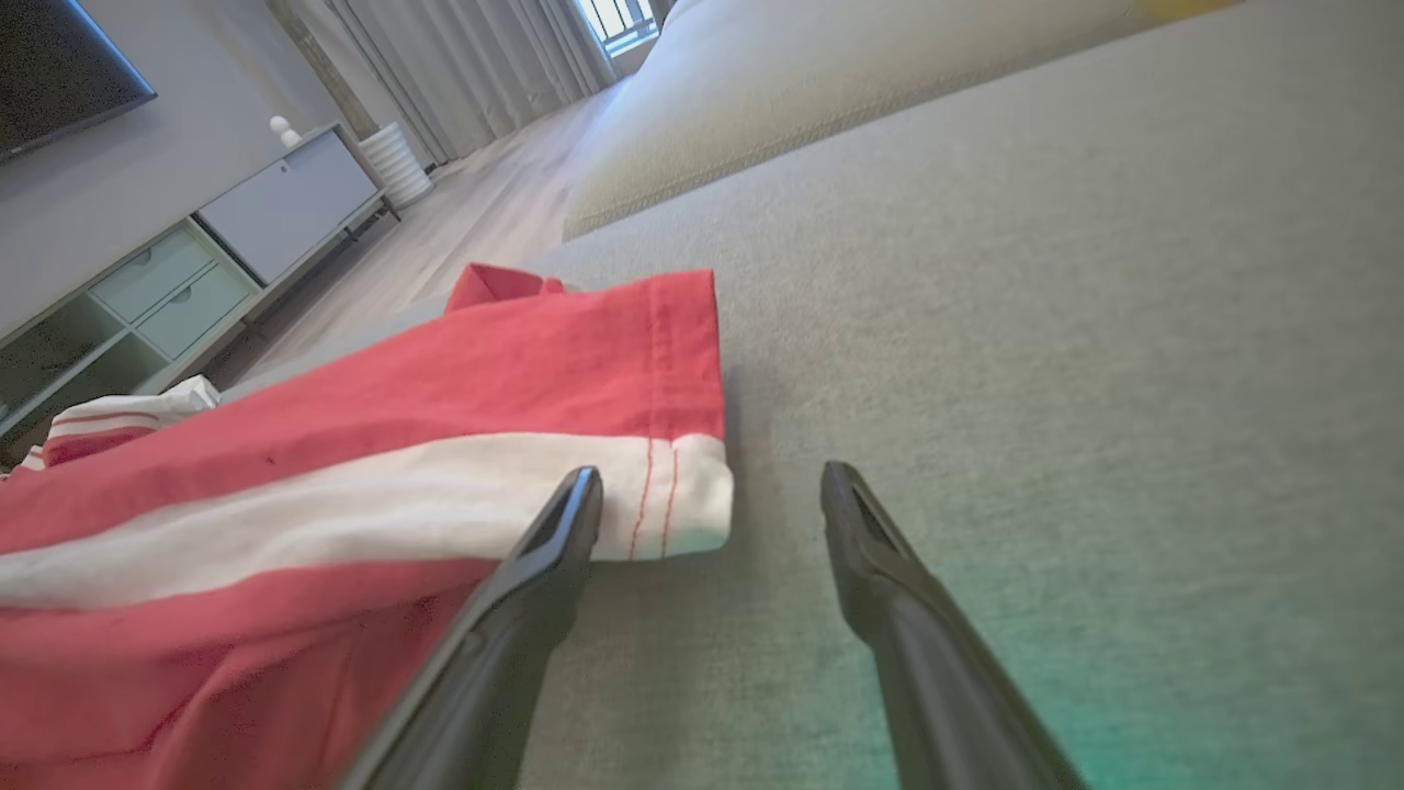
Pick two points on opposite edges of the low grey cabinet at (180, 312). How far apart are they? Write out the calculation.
Real span ~ 38.7 cm
Opposite edges: (138, 248), (210, 356)
Span in the image = sqrt((210 - 138)**2 + (356 - 248)**2) = 130 px
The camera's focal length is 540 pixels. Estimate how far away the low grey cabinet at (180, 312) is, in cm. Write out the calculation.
Depth = focal length * real span / span in the image = 540 * 38.7 / 130 = 160.8 cm
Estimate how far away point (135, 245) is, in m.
1.612
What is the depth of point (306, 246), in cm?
219.6
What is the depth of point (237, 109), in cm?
236.6
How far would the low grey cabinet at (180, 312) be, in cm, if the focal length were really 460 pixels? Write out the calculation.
Depth = focal length * real span / span in the image = 460 * 38.7 / 130 = 136.9 cm
